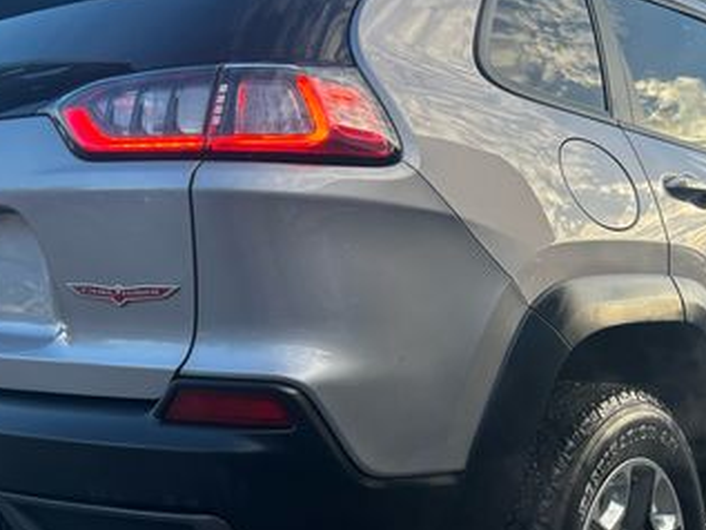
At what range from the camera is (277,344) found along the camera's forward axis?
2.00m

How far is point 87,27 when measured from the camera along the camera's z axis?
250 cm

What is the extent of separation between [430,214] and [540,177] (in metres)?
0.36

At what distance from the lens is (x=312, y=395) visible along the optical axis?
1978 millimetres

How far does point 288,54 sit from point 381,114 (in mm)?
201

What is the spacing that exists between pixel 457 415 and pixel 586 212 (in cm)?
61

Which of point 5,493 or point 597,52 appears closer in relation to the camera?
point 5,493

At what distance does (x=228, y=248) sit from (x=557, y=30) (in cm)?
116

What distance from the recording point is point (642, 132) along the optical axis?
2921mm

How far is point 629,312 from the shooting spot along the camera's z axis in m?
2.55

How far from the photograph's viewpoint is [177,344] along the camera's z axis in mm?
2050

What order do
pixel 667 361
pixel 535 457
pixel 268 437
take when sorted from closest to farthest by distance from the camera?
pixel 268 437 < pixel 535 457 < pixel 667 361

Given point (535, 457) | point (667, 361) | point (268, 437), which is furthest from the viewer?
point (667, 361)

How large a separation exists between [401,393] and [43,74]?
38.7 inches

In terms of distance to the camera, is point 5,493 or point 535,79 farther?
point 535,79

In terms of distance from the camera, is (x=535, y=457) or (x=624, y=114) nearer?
(x=535, y=457)

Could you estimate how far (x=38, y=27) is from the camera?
264 cm

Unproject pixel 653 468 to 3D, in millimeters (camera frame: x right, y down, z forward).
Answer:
(673, 456, 2654)

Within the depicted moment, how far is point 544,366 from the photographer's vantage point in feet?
7.53

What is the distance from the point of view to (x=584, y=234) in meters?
2.48

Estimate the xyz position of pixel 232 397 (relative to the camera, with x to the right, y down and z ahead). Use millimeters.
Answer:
(-200, 220, 1980)

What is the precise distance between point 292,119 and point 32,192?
0.52 m

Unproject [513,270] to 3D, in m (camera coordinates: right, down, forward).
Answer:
(0.30, 0.01, 2.27)
